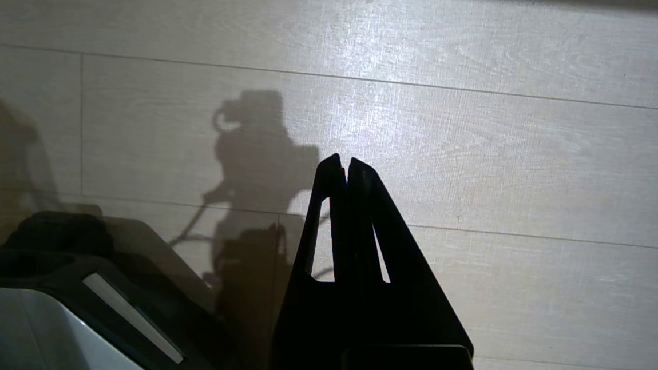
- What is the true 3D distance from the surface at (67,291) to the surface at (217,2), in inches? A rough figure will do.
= 15
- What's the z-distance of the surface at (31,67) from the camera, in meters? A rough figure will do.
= 0.48
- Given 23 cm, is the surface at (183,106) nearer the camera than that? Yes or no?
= No.
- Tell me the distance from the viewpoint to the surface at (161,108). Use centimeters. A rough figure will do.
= 49
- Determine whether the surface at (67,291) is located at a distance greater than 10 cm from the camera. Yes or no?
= Yes.
